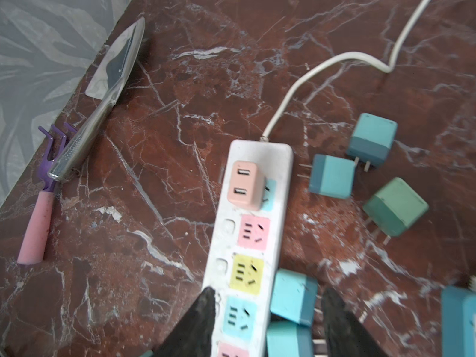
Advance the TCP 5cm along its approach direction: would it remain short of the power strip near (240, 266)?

Yes

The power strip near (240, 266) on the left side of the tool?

Yes

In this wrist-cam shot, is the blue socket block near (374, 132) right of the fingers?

Yes

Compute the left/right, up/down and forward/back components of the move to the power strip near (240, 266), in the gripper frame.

3.0cm left, 9.3cm down, 10.1cm forward

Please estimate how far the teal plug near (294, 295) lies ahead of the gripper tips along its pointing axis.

Approx. 7.8cm

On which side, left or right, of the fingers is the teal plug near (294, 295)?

Right

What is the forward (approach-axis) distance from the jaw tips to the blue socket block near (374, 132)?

Approx. 16.9cm

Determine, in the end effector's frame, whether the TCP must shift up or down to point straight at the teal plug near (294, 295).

Down

